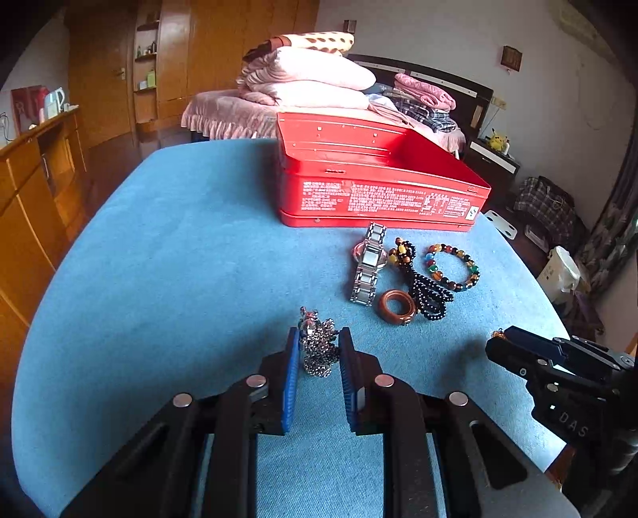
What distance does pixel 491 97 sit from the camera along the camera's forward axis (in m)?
1.41

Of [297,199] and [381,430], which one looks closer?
[381,430]

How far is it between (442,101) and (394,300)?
5.939 feet

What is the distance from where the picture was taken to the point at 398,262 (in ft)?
0.65

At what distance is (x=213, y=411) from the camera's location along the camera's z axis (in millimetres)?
64

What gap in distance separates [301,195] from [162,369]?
0.561ft

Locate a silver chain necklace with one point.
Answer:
[316, 346]

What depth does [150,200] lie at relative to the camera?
0.24m

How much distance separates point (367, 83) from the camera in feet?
3.54

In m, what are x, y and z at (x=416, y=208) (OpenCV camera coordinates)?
(0.101, -0.065, 0.235)

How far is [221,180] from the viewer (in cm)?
28.0

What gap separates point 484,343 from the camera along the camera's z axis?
6.28 inches

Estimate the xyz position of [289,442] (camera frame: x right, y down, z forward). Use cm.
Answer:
(-1.5, 8.9, 10.5)

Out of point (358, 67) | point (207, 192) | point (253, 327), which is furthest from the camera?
point (358, 67)

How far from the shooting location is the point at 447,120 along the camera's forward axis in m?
1.42

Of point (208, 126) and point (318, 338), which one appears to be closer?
point (318, 338)

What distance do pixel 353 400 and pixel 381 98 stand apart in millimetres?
1806

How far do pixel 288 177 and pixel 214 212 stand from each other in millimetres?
92
